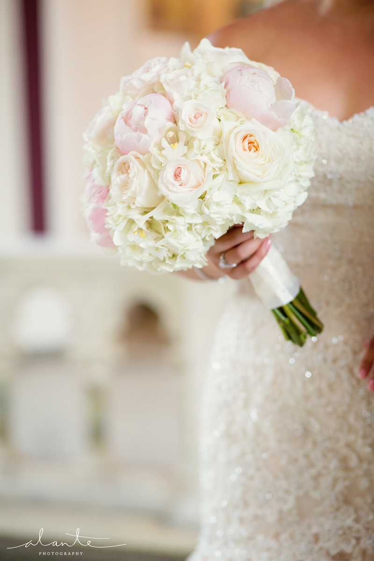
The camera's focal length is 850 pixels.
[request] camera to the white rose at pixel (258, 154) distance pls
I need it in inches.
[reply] Roughly 34.6 in.
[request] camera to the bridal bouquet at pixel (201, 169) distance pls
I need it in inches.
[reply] Roughly 34.8 in.
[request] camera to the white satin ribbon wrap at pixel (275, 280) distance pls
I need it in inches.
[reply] Roughly 41.0 in.
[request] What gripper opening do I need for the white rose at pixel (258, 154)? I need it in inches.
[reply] Roughly 3.5 in.
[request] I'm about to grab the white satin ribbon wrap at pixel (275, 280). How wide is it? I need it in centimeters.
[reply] Roughly 5.2 cm.
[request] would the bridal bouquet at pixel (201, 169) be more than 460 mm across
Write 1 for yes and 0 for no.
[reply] 0
